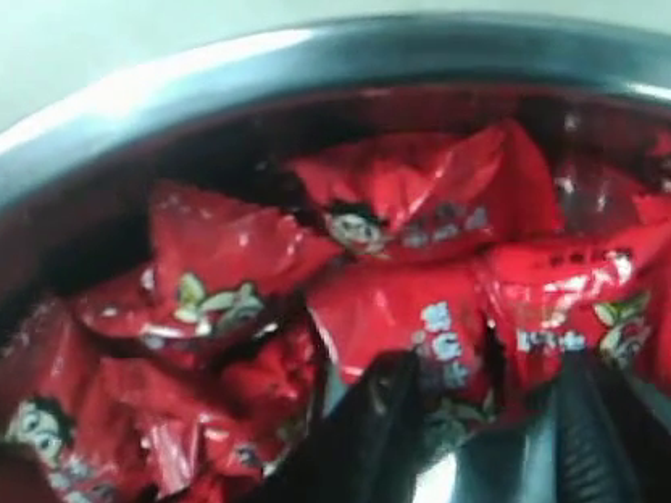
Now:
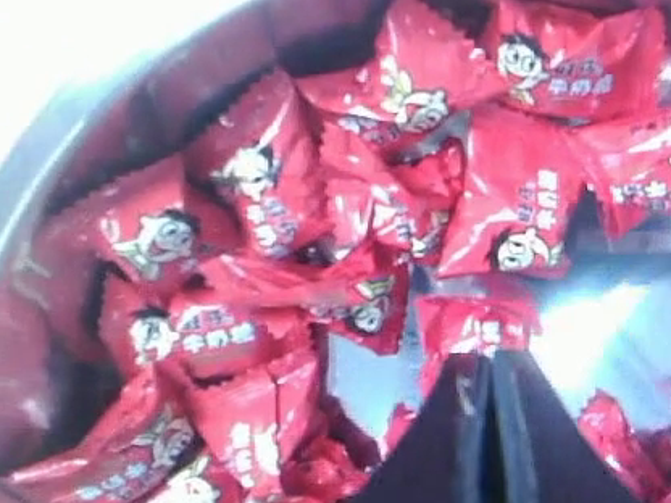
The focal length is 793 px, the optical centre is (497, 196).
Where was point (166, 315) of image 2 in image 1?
out of view
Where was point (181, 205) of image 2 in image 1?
out of view
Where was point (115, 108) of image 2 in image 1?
out of view
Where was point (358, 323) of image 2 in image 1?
out of view
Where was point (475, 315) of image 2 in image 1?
out of view
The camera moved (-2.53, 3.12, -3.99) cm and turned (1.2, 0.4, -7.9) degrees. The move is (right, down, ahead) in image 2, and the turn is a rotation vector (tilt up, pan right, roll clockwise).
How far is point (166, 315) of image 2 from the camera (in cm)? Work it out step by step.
In image 1: out of view, so can't triangulate
Estimated depth: about 17.1 cm
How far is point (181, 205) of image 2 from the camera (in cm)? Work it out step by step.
In image 1: out of view, so can't triangulate
Estimated depth: about 15.8 cm
